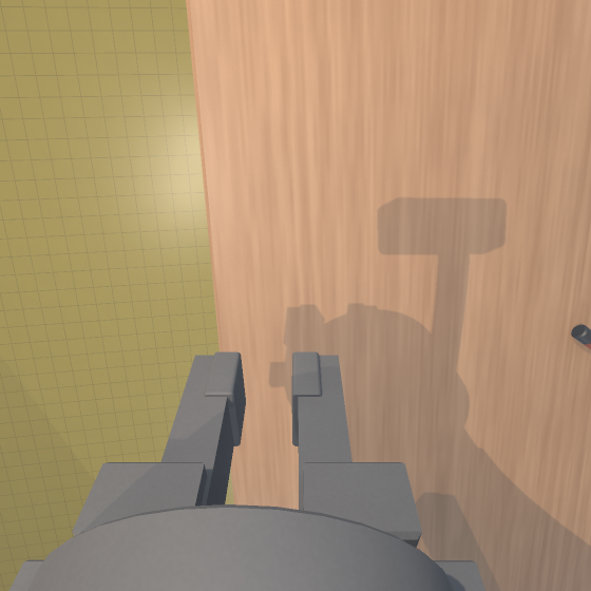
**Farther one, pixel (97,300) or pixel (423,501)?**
pixel (97,300)

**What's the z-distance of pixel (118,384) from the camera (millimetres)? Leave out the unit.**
1193

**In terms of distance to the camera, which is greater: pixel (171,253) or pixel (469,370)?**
pixel (171,253)

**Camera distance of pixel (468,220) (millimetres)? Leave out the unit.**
222

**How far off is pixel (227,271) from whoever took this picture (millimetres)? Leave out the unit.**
212

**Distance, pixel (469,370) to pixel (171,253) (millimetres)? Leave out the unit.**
1009

